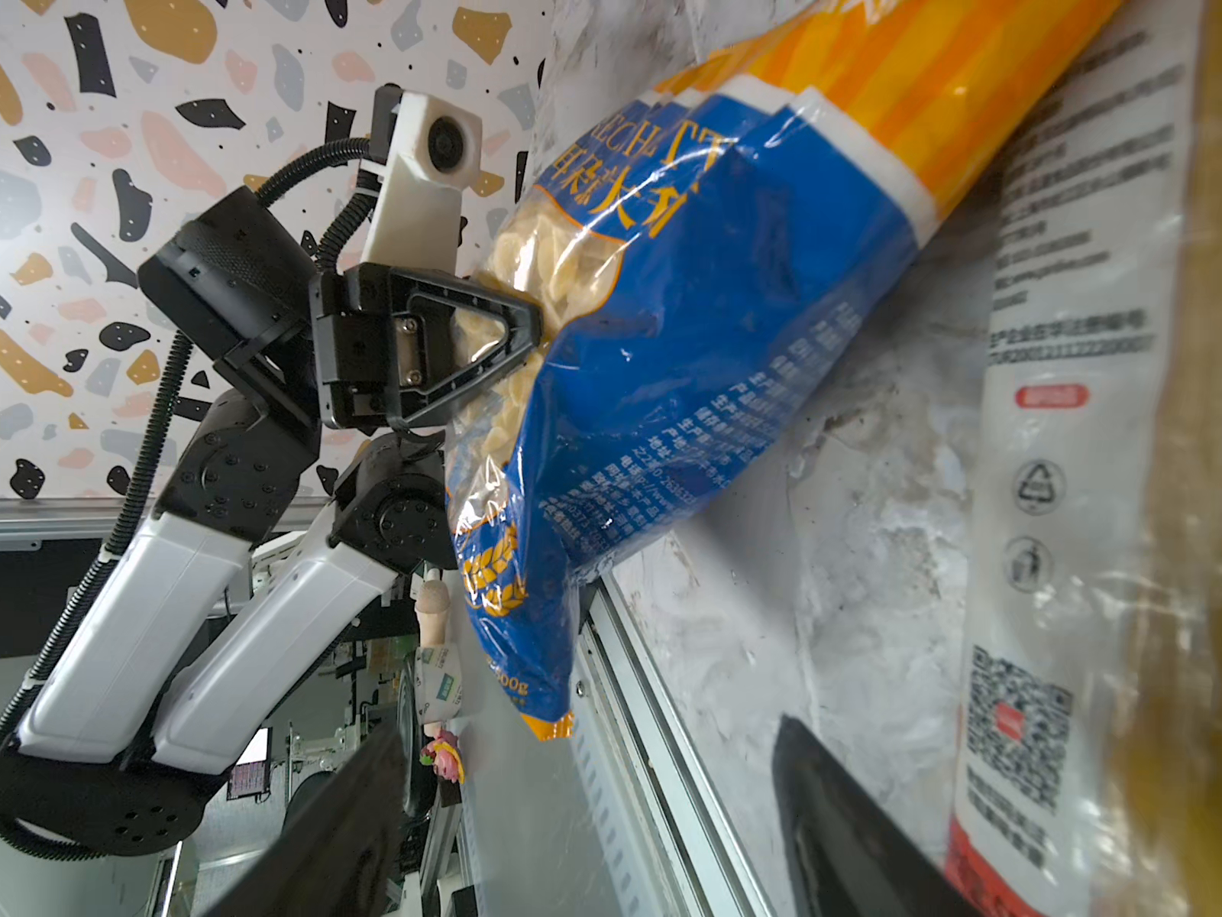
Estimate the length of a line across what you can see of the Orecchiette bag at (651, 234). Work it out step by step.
Physical span ≈ 10.4 cm
Opposite edges: (554, 161), (828, 368)
Span in the image = √((828 − 554)² + (368 − 161)²) = 343 px
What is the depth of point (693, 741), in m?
0.245
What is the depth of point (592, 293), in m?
0.139
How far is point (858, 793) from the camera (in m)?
0.073
